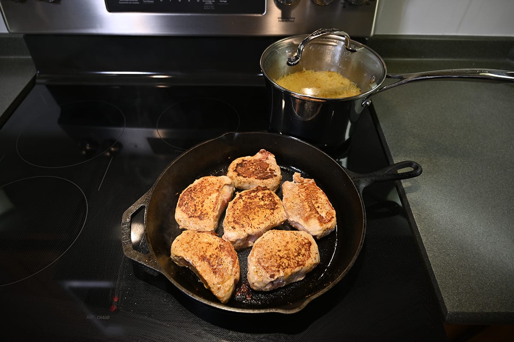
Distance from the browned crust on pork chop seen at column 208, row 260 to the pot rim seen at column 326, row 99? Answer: 28.2 centimetres
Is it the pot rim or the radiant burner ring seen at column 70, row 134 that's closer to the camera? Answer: the pot rim
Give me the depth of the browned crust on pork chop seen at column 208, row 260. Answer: 53.5 centimetres
